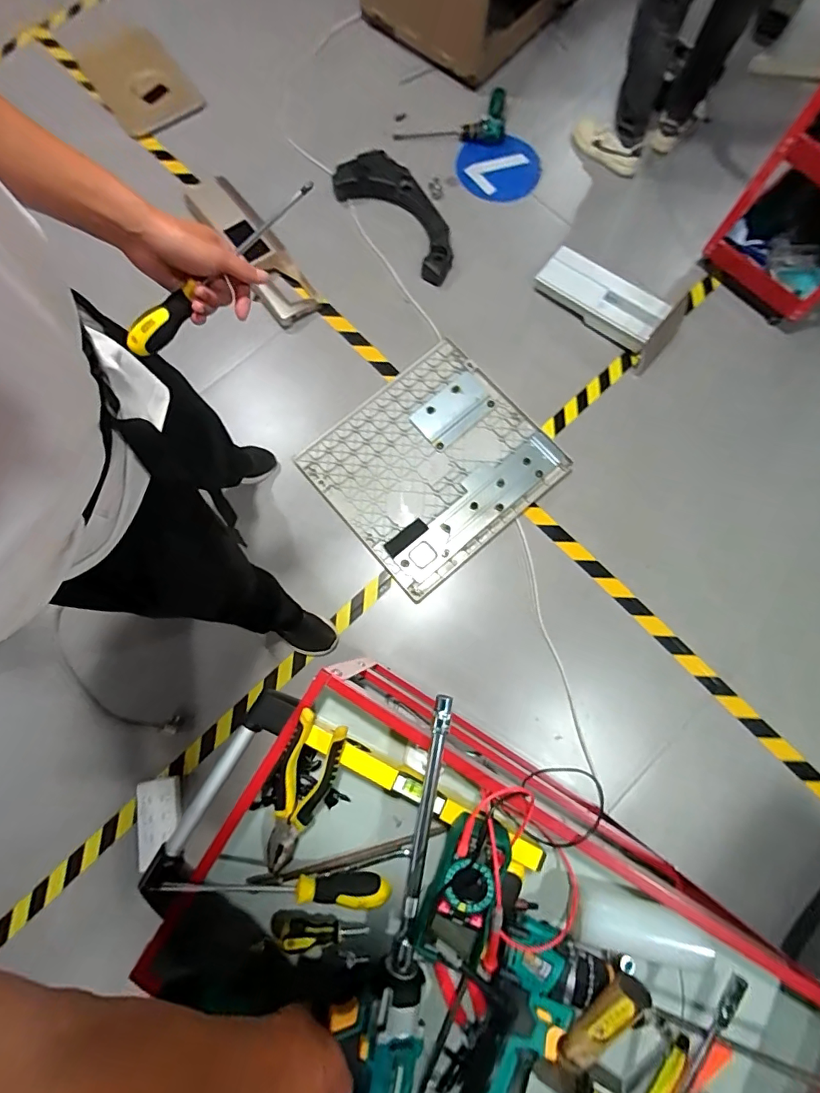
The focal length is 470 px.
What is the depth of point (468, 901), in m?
0.456
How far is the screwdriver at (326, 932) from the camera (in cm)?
51.9
